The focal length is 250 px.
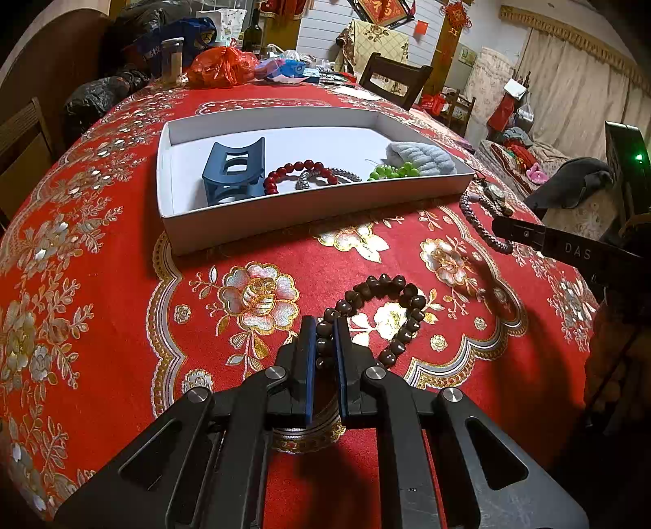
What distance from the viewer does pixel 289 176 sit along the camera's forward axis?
223 mm

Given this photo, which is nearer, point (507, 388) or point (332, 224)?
point (507, 388)

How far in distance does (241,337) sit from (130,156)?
0.956 ft

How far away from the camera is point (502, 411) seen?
0.359ft

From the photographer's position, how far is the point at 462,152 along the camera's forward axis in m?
0.434

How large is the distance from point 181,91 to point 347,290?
72.0 centimetres

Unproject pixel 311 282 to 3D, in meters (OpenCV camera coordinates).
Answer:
(-0.007, 0.009, 0.153)

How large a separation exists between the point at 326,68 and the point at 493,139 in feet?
9.098

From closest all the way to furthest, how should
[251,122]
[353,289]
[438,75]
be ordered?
[353,289], [251,122], [438,75]

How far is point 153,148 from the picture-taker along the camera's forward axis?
0.245 metres

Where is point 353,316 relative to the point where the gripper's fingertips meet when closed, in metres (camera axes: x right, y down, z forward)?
(0.018, -0.006, 0.012)

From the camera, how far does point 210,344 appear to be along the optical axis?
0.116 meters

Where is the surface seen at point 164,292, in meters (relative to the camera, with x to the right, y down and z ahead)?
(-0.095, 0.015, 0.129)

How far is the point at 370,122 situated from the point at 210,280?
0.377 m

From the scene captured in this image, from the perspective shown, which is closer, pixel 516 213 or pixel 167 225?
pixel 167 225

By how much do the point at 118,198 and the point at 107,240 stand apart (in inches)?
2.42

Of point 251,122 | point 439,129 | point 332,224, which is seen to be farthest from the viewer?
point 439,129

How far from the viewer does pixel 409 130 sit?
0.332 meters

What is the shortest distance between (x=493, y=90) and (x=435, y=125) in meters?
1.614

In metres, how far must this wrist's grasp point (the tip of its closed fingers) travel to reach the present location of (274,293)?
0.036

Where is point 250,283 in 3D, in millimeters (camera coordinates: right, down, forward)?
(-43, 10, 145)

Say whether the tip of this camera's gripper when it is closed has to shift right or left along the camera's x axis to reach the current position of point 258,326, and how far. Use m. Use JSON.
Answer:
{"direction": "left", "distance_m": 0.034}

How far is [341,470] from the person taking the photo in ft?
0.282

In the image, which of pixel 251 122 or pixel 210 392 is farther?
pixel 251 122

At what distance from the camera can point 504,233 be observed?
0.170 meters

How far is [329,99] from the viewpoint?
0.506 metres

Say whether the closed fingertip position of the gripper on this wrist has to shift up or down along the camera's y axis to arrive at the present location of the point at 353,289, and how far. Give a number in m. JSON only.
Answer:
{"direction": "up", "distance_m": 0.021}
